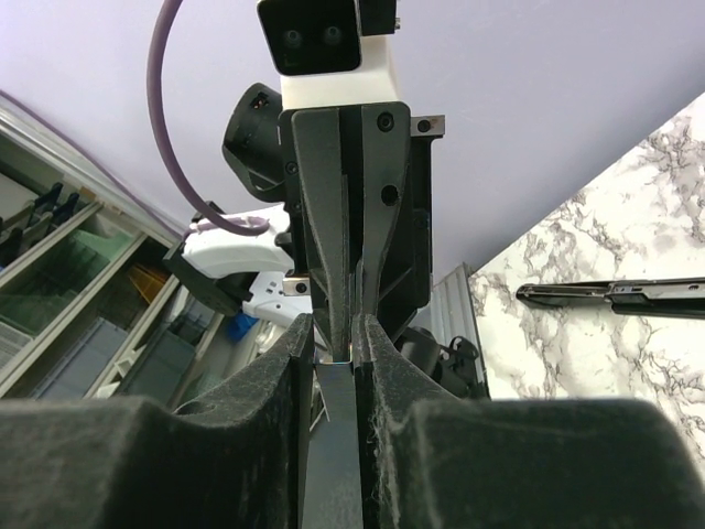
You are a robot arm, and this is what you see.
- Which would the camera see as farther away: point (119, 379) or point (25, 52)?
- Point (119, 379)
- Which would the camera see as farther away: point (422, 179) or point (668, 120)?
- Point (668, 120)
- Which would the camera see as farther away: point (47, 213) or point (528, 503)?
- Point (47, 213)
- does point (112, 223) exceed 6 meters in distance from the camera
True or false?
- False
